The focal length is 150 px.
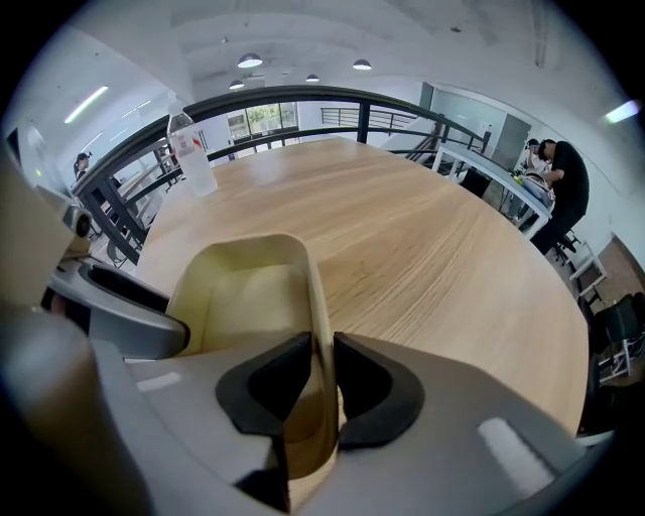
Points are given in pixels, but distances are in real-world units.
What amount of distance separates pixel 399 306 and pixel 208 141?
7130 mm

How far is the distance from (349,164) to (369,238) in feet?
0.920

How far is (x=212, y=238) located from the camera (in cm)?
20.1

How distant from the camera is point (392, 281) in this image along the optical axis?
0.496 ft

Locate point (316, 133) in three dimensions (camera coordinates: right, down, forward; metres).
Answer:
(-0.032, -0.660, 0.669)

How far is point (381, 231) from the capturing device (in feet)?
0.653

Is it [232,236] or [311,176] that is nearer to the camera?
[232,236]

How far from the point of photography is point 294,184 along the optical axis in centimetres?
29.0

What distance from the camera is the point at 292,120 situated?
16.990 feet

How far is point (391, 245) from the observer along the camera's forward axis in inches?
7.19

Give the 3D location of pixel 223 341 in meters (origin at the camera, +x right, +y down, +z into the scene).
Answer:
(-0.093, 0.077, 0.117)

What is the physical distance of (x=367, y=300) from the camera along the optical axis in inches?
5.50

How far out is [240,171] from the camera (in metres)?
0.374

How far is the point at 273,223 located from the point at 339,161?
294mm

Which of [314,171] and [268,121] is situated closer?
[314,171]

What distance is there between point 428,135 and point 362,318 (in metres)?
1.829

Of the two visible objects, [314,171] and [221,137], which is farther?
[221,137]
